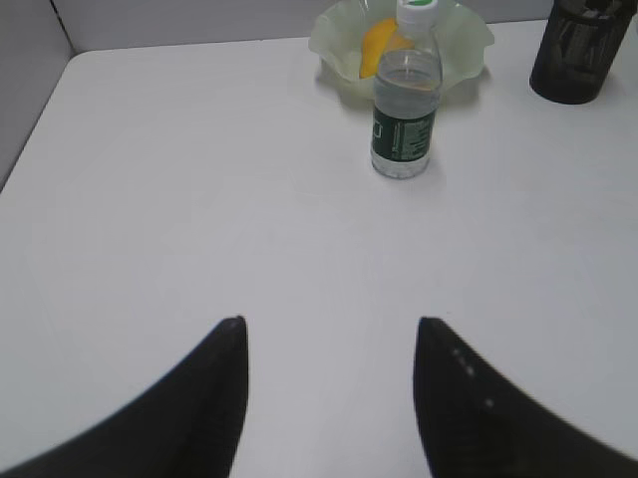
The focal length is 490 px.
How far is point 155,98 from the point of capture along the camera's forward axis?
1.960 feet

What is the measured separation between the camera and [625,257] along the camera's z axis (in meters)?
0.421

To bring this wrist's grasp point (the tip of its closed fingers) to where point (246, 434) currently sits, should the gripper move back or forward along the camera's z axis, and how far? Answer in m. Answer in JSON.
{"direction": "forward", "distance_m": 0.213}

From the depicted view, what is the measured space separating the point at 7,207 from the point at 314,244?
305mm

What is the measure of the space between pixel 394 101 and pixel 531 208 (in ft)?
0.542

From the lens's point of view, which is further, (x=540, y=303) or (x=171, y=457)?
(x=540, y=303)

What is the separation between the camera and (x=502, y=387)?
3.36 inches

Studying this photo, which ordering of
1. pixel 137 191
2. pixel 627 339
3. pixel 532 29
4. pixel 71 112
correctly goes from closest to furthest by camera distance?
pixel 627 339, pixel 137 191, pixel 71 112, pixel 532 29

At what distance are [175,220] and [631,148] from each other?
1.528ft

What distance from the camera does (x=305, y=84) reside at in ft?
1.994

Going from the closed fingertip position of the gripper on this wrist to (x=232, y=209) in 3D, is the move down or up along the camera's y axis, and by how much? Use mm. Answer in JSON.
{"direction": "up", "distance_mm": 43}

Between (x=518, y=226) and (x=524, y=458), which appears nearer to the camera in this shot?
(x=524, y=458)

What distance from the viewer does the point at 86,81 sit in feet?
2.056

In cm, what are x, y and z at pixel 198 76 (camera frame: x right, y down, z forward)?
(-15.3, -18.5, 62.7)

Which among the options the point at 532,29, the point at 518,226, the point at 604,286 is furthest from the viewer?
the point at 532,29

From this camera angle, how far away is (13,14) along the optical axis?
1.778 ft

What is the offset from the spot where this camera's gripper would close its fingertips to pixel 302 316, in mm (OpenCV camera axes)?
(-16, 44, 272)

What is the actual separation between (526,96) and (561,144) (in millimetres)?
89

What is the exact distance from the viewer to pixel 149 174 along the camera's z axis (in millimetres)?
508

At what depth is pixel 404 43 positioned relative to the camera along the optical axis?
1.340ft

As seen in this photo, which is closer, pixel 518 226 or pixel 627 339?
pixel 627 339

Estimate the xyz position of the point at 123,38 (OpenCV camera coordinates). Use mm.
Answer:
(-264, -247, 666)

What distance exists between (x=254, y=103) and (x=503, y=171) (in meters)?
0.292

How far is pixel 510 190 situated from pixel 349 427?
27.6cm

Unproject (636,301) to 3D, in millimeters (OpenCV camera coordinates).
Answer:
(251, 63, 392)

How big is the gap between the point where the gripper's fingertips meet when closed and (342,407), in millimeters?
244

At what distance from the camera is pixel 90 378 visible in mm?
364
